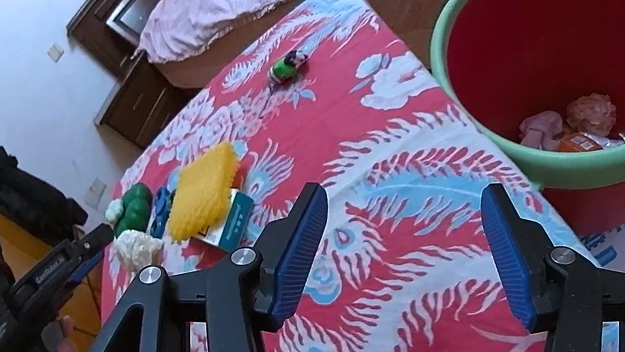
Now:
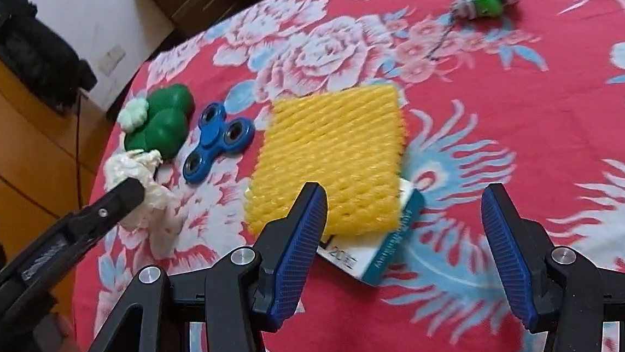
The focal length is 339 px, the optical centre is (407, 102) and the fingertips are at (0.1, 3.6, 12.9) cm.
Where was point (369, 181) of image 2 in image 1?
[209, 193]
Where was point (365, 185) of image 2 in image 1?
[208, 195]
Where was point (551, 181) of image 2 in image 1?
[310, 167]
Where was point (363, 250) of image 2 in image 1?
[218, 231]
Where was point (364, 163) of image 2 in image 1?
[209, 185]
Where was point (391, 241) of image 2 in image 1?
[232, 225]
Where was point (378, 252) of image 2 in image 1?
[223, 231]
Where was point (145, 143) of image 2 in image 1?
[126, 225]
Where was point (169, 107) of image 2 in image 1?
[135, 198]
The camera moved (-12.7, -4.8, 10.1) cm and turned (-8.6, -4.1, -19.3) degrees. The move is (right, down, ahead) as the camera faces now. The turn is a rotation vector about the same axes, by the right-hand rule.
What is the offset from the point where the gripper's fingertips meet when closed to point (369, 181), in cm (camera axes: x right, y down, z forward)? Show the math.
In image 1: (209, 193)
Lens distortion: too large to triangulate
Depth: about 13.3 cm
Right of the camera = (x - centre x) * depth / focal length = (369 - 407) * 13.3 / 339 = -1.5 cm
Down from the camera = (y - centre y) * depth / focal length = (181 - 102) * 13.3 / 339 = 3.1 cm
Offset = (right, down, depth) - fingertips = (-1.5, 3.1, 13.3) - (0.1, 3.6, 12.9) = (-1.6, -0.5, 0.4) cm
Would closing now pinch that exact spot? yes
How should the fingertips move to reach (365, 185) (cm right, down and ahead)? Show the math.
In image 1: (208, 195)
Lens distortion: too large to triangulate
Depth: about 13.2 cm
Right of the camera = (x - centre x) * depth / focal length = (365 - 407) * 13.2 / 339 = -1.6 cm
Down from the camera = (y - centre y) * depth / focal length = (185 - 102) * 13.2 / 339 = 3.2 cm
Offset = (right, down, depth) - fingertips = (-1.6, 3.2, 13.2) - (0.1, 3.6, 12.9) = (-1.7, -0.4, 0.3) cm
Would closing now pinch that exact spot? yes
